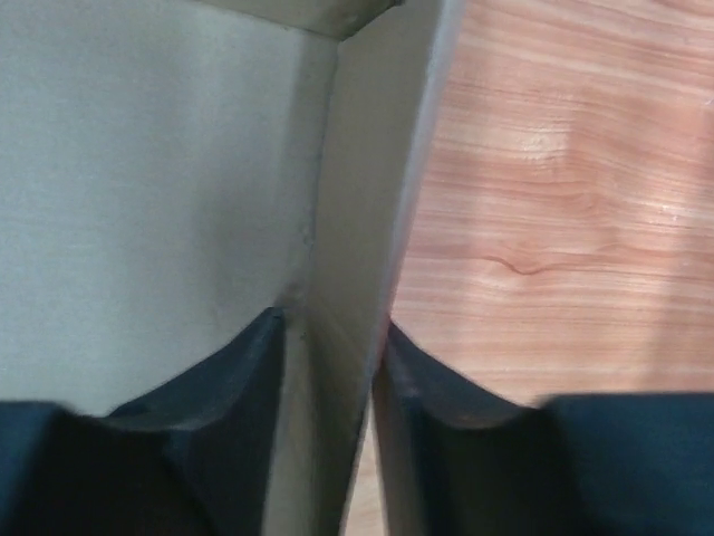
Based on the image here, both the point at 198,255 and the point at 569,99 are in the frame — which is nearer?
the point at 198,255

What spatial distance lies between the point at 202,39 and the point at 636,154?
0.16 meters

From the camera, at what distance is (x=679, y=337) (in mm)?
213

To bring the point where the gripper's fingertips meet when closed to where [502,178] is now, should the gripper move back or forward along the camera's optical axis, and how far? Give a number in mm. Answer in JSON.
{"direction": "forward", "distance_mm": 19}

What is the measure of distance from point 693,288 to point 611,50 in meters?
0.11

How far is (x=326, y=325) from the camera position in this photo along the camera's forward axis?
133 millimetres

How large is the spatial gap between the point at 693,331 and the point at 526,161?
117mm

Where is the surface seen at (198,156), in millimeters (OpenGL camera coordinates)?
(-45, 32, -133)

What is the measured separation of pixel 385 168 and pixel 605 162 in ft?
0.37

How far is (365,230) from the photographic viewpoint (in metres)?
0.11

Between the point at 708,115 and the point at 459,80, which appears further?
the point at 708,115

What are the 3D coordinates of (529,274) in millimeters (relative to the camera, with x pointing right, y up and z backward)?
(63, -2, -180)

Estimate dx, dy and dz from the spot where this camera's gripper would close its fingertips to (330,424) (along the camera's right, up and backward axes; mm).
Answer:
(8, -25, 22)

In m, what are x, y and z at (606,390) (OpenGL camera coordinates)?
(0.104, -0.051, -0.206)

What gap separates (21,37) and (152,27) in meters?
0.03

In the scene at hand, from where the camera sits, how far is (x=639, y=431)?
0.113 ft

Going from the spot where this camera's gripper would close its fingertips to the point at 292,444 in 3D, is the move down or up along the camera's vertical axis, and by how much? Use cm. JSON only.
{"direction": "down", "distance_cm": 3.9}

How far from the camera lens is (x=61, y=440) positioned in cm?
3.4

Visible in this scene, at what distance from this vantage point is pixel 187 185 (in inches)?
5.28

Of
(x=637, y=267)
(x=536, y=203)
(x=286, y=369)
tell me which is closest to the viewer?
(x=286, y=369)

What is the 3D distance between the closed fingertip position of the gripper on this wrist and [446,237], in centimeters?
5.6

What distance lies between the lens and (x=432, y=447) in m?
0.06

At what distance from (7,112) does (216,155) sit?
0.05m

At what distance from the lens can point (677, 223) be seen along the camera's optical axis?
19.8cm

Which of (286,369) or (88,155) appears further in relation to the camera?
(286,369)

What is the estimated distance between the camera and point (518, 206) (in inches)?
6.77

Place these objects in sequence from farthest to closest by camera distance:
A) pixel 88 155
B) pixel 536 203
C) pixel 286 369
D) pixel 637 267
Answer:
pixel 637 267, pixel 536 203, pixel 286 369, pixel 88 155
